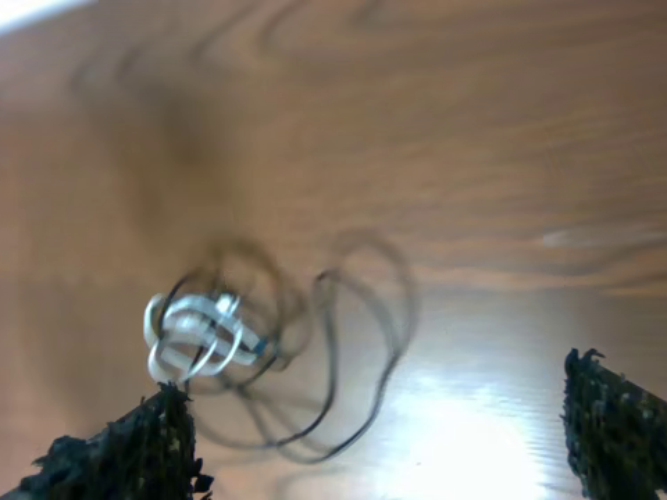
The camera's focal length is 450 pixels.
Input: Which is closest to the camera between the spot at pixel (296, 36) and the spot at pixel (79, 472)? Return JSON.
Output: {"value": "spot at pixel (79, 472)"}
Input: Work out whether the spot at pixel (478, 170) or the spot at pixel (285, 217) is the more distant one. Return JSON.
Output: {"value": "spot at pixel (285, 217)"}
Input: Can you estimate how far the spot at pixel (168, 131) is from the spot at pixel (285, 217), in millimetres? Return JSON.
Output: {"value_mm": 182}
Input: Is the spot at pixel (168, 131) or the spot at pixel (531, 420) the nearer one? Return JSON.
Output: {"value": "spot at pixel (531, 420)"}
